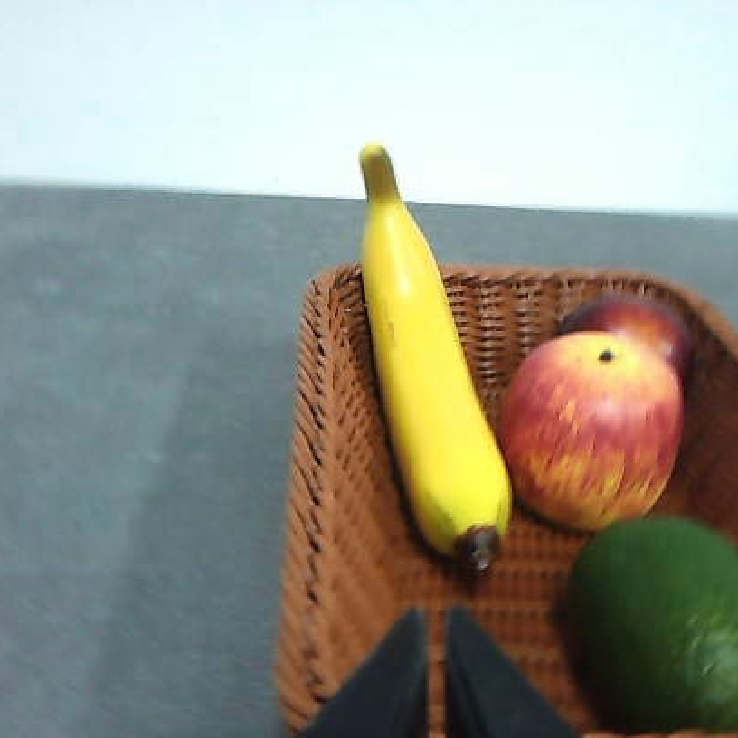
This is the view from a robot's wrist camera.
<question>Which is further off, the yellow banana or the avocado? Return JSON.</question>
<answer>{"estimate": "yellow banana"}</answer>
